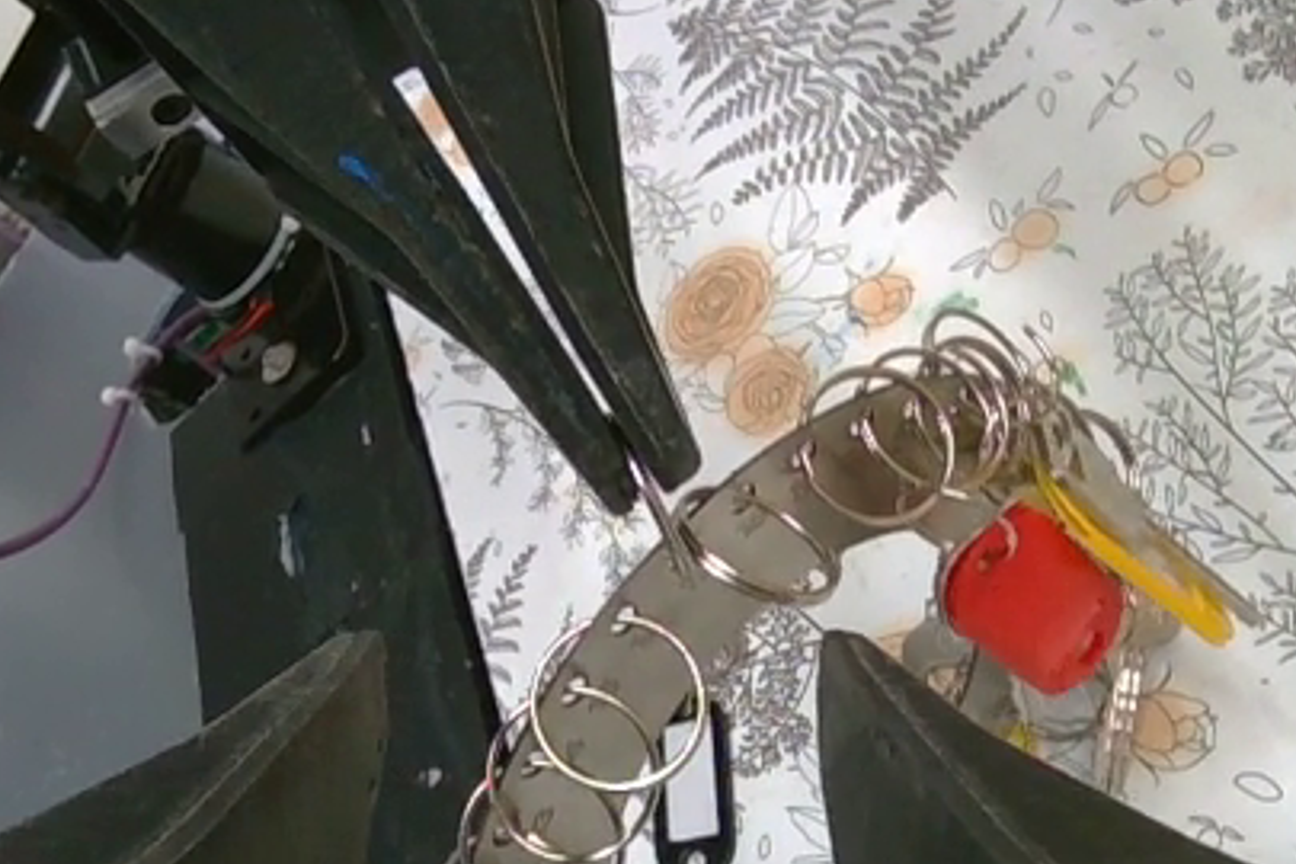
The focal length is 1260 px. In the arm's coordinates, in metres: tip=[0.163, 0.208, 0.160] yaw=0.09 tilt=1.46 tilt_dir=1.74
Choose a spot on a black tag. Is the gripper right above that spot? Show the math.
Black tag: at (689, 808)
Spot straight below the gripper: (693, 713)
Offset right in the image ≈ -0.083 m
Offset up in the image ≈ 0.037 m (as if seen from straight overhead; perspective puts the point's pixel below the landing spot)
Image right, in the arm's axes = (cos(yaw), sin(yaw)) = (cos(0.09), sin(0.09)) = (0.996, 0.090)
Image up, in the arm's axes = (-sin(yaw), cos(yaw)) = (-0.090, 0.996)
Move = offset right × image right + offset up × image up = -0.083 × (0.996, 0.090) + 0.037 × (-0.090, 0.996) = (-0.086, 0.029) m
Target = tip + move = (0.163, 0.208) + (-0.086, 0.029) = (0.077, 0.237) m
Distance to move = √((-0.086)² + 0.029²) = 0.091 m
Lined up (within 0.02 m)? 0.091 ≥ 0.02, so no
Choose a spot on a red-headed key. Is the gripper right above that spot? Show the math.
Red-headed key: at (1025, 603)
Spot straight below the gripper: (693, 713)
Offset right in the image ≈ 0.030 m
Offset up in the image ≈ 0.026 m
Image right, in the arm's axes = (cos(yaw), sin(yaw)) = (cos(0.09), sin(0.09)) = (0.996, 0.090)
Image up, in the arm's axes = (-sin(yaw), cos(yaw)) = (-0.090, 0.996)
Move = offset right × image right + offset up × image up = 0.030 × (0.996, 0.090) + 0.026 × (-0.090, 0.996) = (0.028, 0.029) m
Target = tip + move = (0.163, 0.208) + (0.028, 0.029) = (0.191, 0.237) m
Distance to move = √(0.028² + 0.029²) = 0.040 m
Lined up (within 0.02 m)? 0.040 ≥ 0.02, so no
